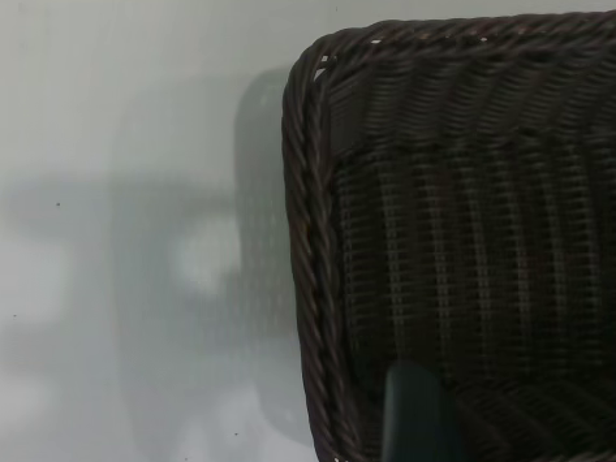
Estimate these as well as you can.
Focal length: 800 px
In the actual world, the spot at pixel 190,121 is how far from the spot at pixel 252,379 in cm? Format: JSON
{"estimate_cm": 13.8}
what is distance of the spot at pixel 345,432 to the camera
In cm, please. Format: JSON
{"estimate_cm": 32.3}
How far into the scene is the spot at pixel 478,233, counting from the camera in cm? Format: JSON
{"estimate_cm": 42.6}
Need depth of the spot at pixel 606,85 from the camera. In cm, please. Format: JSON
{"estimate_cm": 39.1}
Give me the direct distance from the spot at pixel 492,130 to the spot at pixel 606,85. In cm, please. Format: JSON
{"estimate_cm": 5.9}
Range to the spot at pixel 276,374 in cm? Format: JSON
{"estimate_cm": 41.7}
